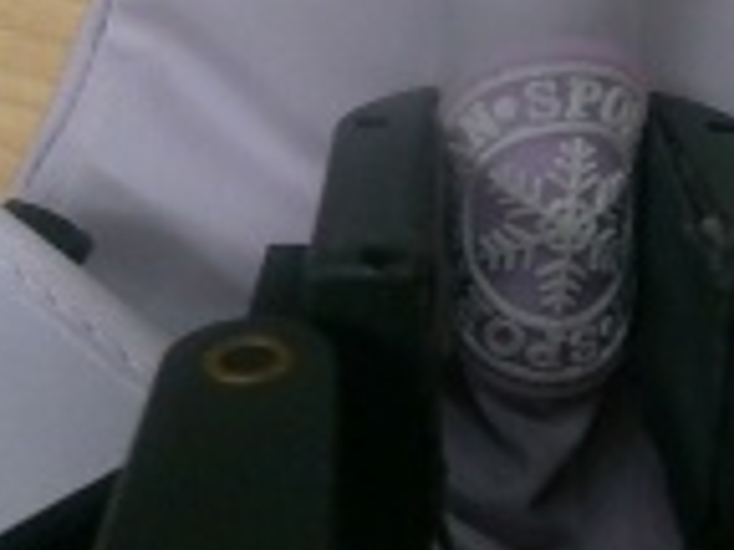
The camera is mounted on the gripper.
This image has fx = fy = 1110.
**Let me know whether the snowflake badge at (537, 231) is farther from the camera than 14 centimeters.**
No.

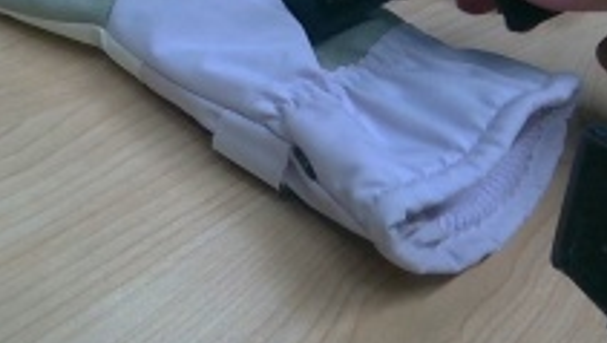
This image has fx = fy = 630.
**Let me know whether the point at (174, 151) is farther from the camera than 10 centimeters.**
Yes.

